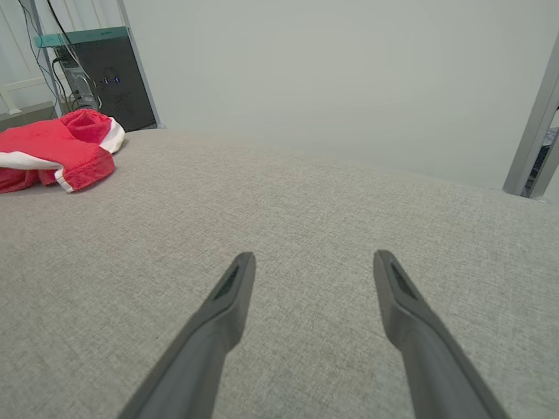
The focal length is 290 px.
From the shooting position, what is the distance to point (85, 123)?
0.413 meters

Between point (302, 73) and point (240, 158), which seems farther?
point (302, 73)

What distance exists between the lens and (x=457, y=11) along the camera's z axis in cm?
42.6

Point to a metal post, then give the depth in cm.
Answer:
[555, 95], 39.7 cm

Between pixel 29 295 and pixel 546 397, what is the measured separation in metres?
0.276

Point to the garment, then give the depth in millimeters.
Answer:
(28, 153), 308 millimeters

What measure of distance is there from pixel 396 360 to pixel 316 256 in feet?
0.260

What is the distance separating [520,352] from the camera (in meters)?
0.115

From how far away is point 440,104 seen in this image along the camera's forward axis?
493 millimetres

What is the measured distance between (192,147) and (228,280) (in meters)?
0.355

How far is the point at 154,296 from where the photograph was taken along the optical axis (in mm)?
170

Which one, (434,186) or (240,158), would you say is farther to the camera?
(240,158)

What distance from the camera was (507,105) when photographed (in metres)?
0.435

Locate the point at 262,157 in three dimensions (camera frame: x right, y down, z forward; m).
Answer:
(-0.019, -0.061, 0.358)

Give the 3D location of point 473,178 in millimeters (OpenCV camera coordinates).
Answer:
(357, -58, 509)

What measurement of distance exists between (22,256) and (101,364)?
5.44 inches

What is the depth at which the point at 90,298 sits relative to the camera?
6.94 inches

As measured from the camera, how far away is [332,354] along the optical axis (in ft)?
0.412

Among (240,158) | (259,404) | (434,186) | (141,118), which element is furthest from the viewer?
(141,118)
